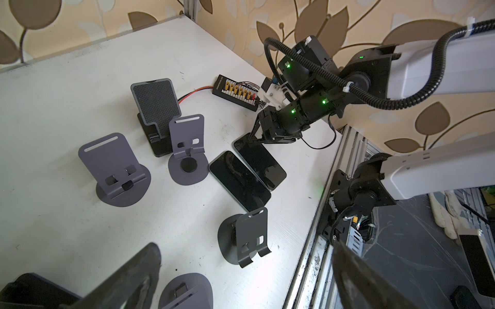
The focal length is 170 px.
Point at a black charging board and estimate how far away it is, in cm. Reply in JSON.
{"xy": [239, 99], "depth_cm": 49.7}
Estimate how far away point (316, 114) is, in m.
0.32
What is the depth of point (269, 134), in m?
0.36
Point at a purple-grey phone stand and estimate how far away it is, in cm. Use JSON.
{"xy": [122, 177], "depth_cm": 27.6}
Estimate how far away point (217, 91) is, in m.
0.49
